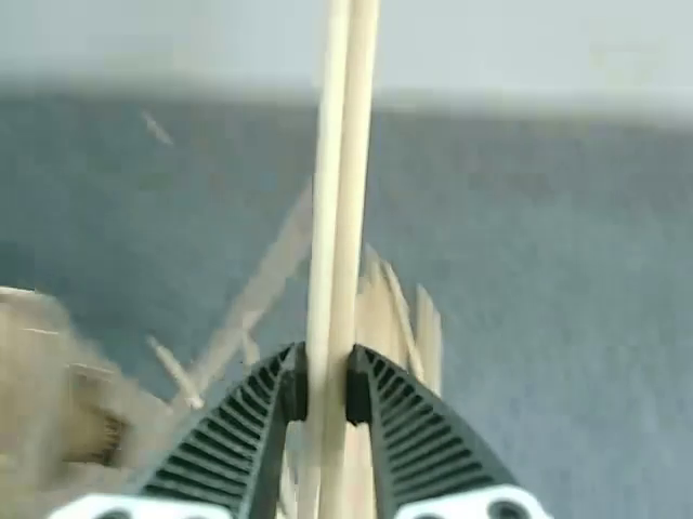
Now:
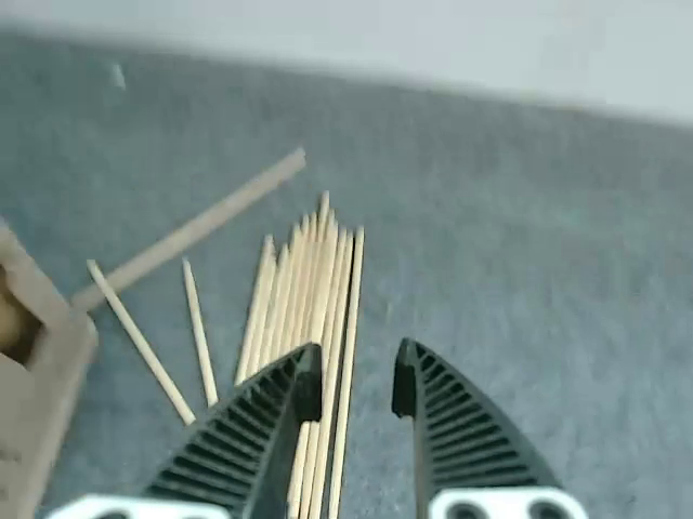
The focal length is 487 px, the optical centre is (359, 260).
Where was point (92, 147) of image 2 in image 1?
[134, 205]
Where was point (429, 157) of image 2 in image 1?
[476, 188]
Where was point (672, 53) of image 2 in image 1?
out of view
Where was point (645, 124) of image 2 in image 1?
out of view
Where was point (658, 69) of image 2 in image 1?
out of view
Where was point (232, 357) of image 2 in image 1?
hidden
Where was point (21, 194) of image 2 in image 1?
[68, 261]
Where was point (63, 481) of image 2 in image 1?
out of view
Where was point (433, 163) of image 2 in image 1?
[481, 195]
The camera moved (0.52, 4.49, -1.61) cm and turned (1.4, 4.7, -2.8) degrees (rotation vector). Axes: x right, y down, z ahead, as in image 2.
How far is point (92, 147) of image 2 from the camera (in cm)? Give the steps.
Same point in image 1: (134, 205)
Lens distortion: small
Without the rotation = (134, 205) rotated by (-1.4, -4.7, 2.8) degrees = (87, 203)
Disparity in y = 203 − 147 = 56 px
Pixels from centre = 203 − 260 = -57 px
Depth = (focal length × move down − pixels from centre × move ahead) / disparity = (487 × 4.49 − (-57) × (-1.61)) / 56 = (2186.63 − 91.77) / 56 = 2094.86 / 56 = 37.4 cm
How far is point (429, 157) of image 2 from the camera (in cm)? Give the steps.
Same point in image 1: (476, 188)
Lens distortion: small
Without the rotation = (476, 188) rotated by (-1.4, -4.7, 2.8) degrees = (437, 206)
Disparity in y = 206 − 157 = 49 px
Pixels from centre = 206 − 260 = -54 px
Depth = (focal length × move down − pixels from centre × move ahead) / disparity = (487 × 4.49 − (-54) × (-1.61)) / 49 = (2186.63 − 86.94) / 49 = 2099.69 / 49 = 42.9 cm
